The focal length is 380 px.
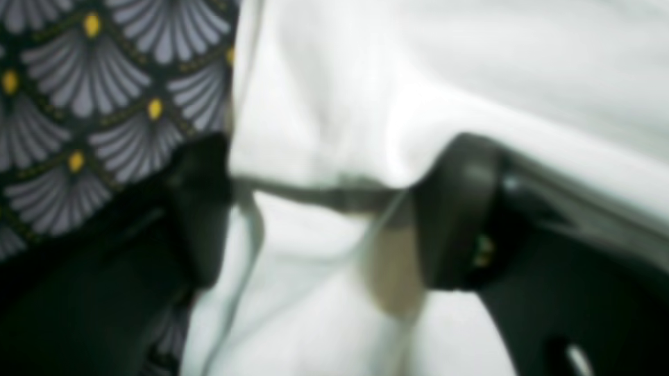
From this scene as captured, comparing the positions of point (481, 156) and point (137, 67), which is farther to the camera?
point (137, 67)

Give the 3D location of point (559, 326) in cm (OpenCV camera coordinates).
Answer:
(3.9, 2.4, 6.6)

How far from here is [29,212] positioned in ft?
0.372

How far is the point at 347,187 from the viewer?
0.349 feet

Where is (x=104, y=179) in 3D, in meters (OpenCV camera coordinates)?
(-0.071, -0.003, 0.115)

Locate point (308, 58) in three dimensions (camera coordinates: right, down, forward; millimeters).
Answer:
(-7, -36, 103)

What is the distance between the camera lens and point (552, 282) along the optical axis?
0.067 m

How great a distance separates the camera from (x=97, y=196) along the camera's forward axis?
0.116 metres

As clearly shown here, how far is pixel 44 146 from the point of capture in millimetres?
109

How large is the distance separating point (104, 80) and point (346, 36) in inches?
2.81

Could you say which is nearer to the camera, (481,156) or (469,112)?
(481,156)

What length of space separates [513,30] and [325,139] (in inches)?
2.46

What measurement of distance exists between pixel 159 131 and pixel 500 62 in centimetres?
10.3

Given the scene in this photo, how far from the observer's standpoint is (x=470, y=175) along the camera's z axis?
76mm

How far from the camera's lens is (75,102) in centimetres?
10.8

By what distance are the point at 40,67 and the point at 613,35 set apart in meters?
0.165

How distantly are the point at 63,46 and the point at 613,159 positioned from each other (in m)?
0.160

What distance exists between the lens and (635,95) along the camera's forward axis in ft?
0.356

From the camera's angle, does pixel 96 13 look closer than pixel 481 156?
No

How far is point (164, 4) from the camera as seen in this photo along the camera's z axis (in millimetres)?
105

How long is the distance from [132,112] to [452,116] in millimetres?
94
